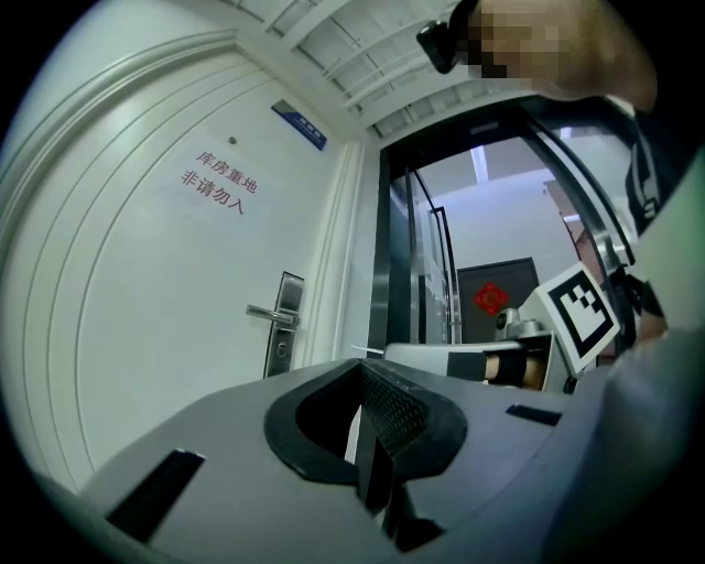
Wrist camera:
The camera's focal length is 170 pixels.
Question: What's the z-distance of point 223,282 from the camera, in cm? Digits only.
Answer: 31.7

Question: Camera-wise, point 373,210 or point 387,175, which is closer?
Answer: point 373,210

Question: Tell me the distance from the camera to point 458,197. [cm] Digits only.
Answer: 365.1

Question: Point 284,215 is how far from the camera, in cm? Digits only.
Answer: 47.4

Question: Please estimate how far point 284,215 lies from point 458,197. [cm] Digits only.
Answer: 474.4

